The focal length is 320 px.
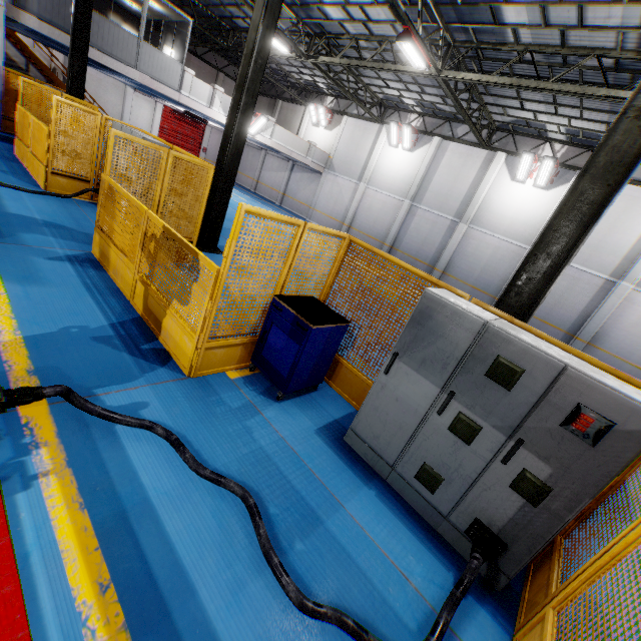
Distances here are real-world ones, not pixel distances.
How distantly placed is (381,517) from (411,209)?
812 inches

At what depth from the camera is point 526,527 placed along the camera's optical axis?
287 centimetres

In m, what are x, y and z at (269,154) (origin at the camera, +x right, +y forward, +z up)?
(-4.63, 29.36, 15.18)

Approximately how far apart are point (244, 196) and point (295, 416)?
2345cm

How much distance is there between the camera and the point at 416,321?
3.43 metres

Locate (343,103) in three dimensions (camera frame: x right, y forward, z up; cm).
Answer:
(168, 2395, 1621)

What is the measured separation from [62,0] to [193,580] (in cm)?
1922

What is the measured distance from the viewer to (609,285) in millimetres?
15047

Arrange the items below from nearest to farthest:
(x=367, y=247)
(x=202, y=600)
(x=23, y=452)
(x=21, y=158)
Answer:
(x=202, y=600) < (x=23, y=452) < (x=367, y=247) < (x=21, y=158)

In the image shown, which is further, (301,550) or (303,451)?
(303,451)

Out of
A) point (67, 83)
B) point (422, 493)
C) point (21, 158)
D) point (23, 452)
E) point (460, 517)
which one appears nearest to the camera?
point (23, 452)

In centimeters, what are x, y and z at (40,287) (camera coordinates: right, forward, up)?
(-397, 455, 46)

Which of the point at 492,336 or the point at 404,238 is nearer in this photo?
the point at 492,336

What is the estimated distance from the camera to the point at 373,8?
11977 millimetres

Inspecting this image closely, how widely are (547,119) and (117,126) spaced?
1727 centimetres

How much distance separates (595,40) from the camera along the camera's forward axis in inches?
359

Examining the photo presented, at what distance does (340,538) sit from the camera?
2936 mm

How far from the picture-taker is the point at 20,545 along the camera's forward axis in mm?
2061

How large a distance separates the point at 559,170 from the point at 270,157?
22412 millimetres

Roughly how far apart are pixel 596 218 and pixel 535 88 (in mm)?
9862

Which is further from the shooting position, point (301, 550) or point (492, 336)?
point (492, 336)

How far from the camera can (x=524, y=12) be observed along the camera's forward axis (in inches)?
362

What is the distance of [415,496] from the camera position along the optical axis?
11.7ft
